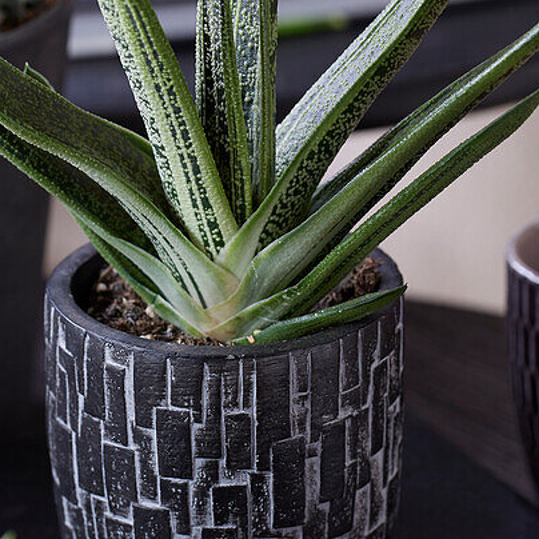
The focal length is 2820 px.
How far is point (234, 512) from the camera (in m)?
0.696
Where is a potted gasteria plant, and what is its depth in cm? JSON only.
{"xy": [220, 252], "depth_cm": 69.1}
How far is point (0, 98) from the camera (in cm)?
65.5
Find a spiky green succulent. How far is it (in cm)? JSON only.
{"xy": [220, 140], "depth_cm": 70.1}
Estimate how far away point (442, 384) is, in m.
0.917
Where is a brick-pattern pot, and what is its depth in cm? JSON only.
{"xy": [222, 466], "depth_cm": 69.3}
